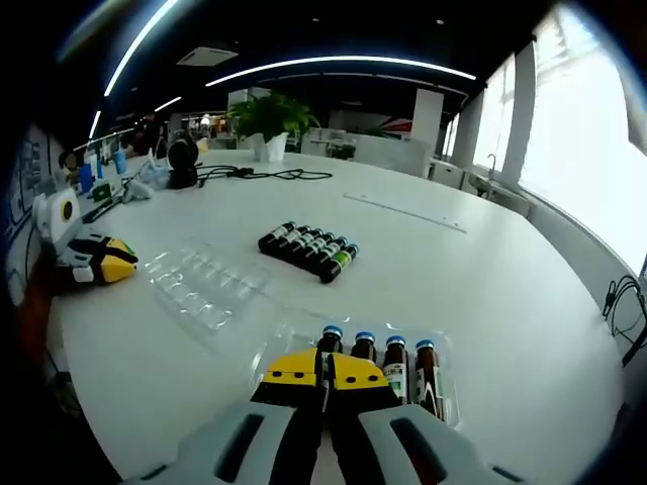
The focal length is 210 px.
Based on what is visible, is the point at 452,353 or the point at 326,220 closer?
the point at 452,353

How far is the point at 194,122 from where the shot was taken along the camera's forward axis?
14.697 ft

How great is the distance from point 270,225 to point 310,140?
4.60m

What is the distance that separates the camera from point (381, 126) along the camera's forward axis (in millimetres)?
5167

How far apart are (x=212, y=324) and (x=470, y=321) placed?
258 millimetres

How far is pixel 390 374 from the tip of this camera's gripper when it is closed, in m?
0.04

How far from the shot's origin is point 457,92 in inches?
140.78

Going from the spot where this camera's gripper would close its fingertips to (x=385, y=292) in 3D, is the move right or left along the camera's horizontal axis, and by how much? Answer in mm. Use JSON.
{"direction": "right", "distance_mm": 46}

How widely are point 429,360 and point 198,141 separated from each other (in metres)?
1.75

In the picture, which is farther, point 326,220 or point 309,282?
point 326,220

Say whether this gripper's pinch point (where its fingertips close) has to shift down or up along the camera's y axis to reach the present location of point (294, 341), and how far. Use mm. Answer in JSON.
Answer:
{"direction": "down", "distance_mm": 19}

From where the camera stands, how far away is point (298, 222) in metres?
0.35

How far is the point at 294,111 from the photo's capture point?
0.72 metres

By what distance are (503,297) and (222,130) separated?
622.3 cm

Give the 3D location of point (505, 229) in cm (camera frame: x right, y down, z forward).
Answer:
(52.4, -5.7, 48.6)

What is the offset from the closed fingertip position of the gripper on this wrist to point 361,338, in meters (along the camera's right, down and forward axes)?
(0.009, 0.007, 0.009)

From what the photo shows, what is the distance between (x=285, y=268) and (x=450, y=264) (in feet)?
0.77

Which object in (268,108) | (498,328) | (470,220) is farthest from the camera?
(268,108)

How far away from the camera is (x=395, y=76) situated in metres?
3.79

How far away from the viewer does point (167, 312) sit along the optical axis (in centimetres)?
15.4

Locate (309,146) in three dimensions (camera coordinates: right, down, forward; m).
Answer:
(-0.493, -2.270, 4.317)

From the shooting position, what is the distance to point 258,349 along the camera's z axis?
14.7 cm

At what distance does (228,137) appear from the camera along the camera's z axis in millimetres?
3998

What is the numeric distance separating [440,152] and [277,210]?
6.13m

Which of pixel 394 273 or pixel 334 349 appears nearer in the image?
pixel 334 349

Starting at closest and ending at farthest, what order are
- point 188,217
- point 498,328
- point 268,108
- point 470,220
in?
point 498,328, point 188,217, point 470,220, point 268,108

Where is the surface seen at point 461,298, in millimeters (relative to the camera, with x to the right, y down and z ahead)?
(157, 61, 221)
